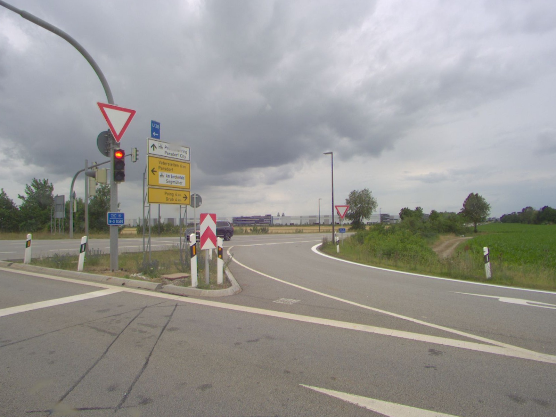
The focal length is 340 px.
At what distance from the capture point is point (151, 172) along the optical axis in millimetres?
12151

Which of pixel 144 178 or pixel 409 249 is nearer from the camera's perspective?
pixel 144 178

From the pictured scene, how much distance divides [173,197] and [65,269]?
186 inches

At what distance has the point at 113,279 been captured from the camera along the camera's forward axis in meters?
7.95

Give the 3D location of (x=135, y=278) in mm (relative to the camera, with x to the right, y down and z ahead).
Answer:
(-3509, 1644, 8169)

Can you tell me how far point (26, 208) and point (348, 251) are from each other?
37.1m

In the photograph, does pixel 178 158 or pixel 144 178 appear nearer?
pixel 144 178

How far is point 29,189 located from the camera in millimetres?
38781

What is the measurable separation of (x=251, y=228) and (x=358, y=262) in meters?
45.1

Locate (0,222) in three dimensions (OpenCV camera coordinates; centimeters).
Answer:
(-3098, 146, 3639)

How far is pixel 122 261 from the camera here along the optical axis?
1153cm

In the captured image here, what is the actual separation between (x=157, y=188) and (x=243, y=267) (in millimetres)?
4262

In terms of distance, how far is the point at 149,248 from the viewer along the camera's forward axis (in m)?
19.1

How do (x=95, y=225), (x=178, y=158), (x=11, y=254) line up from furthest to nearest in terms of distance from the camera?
(x=95, y=225) → (x=11, y=254) → (x=178, y=158)

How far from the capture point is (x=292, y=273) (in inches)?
402

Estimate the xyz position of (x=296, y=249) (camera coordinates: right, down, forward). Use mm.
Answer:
(1223, 2646, 23004)

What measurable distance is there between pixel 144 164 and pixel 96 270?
4.32m

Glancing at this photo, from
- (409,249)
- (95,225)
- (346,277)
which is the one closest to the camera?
(346,277)

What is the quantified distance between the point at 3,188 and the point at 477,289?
153 ft

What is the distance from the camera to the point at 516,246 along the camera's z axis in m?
34.7

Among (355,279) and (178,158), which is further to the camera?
(178,158)

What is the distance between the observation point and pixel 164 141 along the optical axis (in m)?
12.9

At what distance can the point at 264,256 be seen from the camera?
16.1 meters
